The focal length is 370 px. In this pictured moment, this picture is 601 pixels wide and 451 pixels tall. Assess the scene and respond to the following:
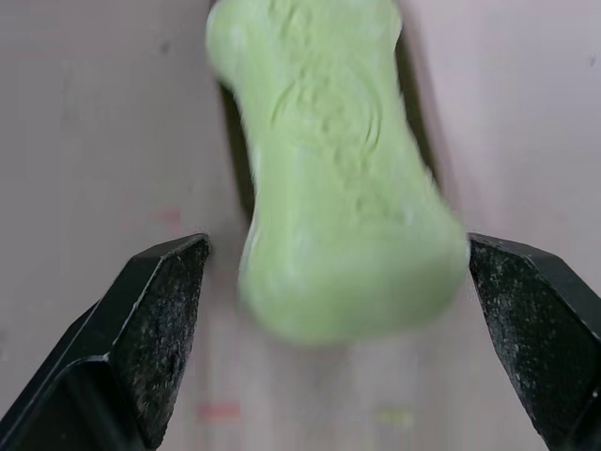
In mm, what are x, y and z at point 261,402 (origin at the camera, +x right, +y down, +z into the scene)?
(-11, 48, 98)

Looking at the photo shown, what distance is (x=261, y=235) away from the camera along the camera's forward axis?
7.9 centimetres

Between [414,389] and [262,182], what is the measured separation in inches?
2.72

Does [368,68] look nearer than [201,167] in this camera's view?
Yes

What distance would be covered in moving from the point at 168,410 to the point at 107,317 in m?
0.025

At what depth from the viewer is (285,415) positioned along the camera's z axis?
9.8cm

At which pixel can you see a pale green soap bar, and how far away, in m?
(338, 187), 0.076 m

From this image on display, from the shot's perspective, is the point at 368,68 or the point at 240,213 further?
the point at 240,213

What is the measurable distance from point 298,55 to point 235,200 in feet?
0.136

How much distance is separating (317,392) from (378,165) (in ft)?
0.209

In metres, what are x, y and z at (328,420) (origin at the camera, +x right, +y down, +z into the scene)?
(0.007, 0.053, 0.099)

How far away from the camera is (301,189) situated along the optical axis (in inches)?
2.98

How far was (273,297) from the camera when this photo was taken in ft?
0.251

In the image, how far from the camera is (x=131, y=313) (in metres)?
0.062

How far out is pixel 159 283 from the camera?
0.070 m

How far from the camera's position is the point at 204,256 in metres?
0.098

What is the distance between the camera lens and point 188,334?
8.3cm
